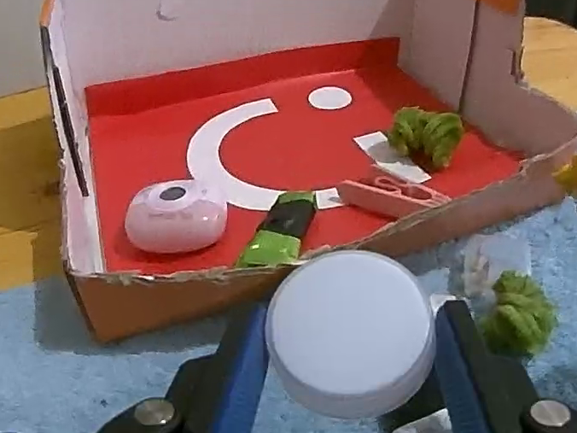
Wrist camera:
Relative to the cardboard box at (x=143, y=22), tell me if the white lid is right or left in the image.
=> right
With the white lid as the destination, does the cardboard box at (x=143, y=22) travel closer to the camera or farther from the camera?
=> closer
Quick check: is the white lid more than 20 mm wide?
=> yep
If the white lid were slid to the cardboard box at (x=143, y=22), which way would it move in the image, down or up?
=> up
